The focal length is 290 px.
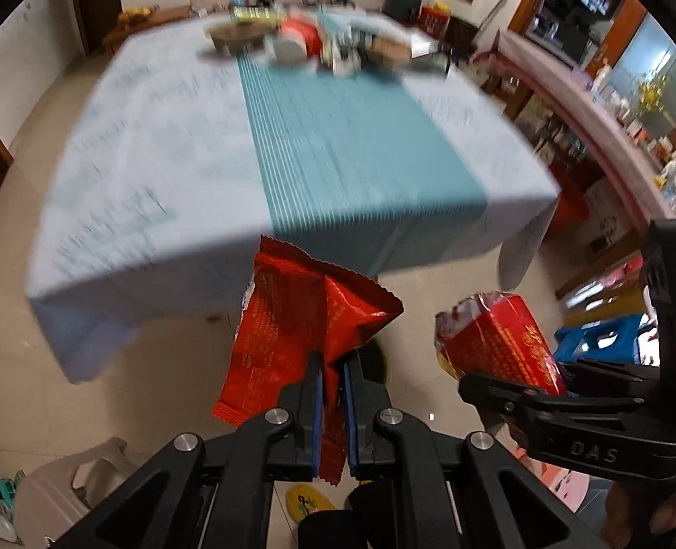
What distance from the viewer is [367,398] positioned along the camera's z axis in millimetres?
84

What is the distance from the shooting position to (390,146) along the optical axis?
0.282 metres

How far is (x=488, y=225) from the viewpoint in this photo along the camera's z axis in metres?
0.341

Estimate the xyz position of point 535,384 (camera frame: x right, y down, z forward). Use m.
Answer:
(0.103, 0.056, 0.119)

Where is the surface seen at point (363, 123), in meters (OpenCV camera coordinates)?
(0.029, -0.167, 0.293)

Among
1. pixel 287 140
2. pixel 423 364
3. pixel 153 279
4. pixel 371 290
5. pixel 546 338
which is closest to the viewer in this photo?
pixel 371 290

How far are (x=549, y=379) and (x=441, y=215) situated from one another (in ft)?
0.650

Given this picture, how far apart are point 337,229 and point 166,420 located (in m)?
0.773

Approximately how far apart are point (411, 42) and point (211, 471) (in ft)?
1.840

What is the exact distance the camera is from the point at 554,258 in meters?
1.206

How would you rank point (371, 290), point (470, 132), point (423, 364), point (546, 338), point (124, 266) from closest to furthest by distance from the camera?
point (371, 290) → point (124, 266) → point (470, 132) → point (423, 364) → point (546, 338)

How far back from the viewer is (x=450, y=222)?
0.986ft

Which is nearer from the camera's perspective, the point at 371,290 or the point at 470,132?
the point at 371,290

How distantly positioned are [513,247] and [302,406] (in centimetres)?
50.5

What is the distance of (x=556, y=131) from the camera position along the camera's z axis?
3.480 ft

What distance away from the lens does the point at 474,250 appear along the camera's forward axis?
403mm

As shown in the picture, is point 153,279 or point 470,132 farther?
point 470,132

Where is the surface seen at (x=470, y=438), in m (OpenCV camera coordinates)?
(0.036, 0.043, 0.063)

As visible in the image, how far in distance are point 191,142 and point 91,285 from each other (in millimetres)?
165

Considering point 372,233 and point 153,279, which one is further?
point 372,233

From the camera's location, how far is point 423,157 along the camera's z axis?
0.939 ft

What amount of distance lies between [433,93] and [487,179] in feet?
0.597

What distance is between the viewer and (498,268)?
499 millimetres
